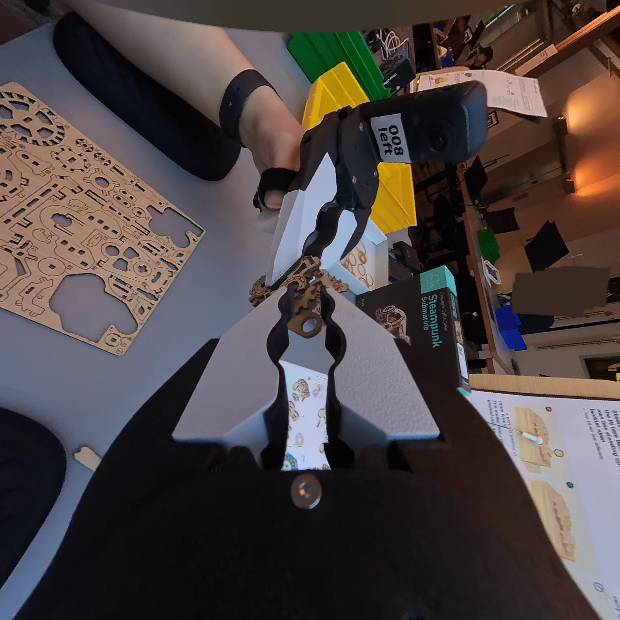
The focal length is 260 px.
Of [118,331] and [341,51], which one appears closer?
[118,331]

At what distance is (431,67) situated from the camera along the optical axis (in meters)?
3.485

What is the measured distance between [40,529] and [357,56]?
105.4 centimetres

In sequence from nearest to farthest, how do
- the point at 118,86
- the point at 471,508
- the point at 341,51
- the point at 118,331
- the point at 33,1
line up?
1. the point at 471,508
2. the point at 118,331
3. the point at 118,86
4. the point at 341,51
5. the point at 33,1

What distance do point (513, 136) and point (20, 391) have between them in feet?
23.104

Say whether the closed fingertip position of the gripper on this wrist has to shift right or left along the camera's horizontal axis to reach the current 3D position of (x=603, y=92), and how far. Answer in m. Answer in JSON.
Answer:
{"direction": "right", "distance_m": 4.839}

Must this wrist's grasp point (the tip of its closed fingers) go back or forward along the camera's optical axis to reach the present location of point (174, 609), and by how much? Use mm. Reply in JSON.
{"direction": "back", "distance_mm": 116}

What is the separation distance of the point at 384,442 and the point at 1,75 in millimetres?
379

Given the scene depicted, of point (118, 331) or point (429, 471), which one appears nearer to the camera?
point (429, 471)

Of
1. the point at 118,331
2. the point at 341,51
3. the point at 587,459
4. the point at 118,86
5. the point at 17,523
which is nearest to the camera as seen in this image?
the point at 17,523

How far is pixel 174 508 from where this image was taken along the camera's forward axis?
0.048 m

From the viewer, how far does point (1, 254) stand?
187 mm

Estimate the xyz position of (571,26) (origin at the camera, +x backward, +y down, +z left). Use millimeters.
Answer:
(-3886, -4238, -3910)

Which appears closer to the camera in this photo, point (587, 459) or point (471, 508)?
point (471, 508)

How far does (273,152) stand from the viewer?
0.217 m

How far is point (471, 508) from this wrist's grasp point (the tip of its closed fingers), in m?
0.120

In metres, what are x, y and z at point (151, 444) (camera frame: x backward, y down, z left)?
(-0.062, 0.032, 0.038)

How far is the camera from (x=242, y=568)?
4.1cm

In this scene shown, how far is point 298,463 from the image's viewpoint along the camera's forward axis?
32.3 cm

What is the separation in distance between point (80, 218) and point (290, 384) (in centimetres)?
27.7

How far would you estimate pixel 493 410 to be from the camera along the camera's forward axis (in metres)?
0.372

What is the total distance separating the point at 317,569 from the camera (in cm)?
4.1

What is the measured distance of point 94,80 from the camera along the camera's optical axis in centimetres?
25.0

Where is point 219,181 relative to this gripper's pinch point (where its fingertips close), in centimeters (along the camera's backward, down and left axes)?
(-19.1, -15.6, 11.9)

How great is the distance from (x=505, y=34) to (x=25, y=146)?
23.660 ft

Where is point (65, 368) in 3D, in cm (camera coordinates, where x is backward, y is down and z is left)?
(-19.7, 4.4, 18.6)

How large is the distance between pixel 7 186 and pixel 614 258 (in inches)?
228.55
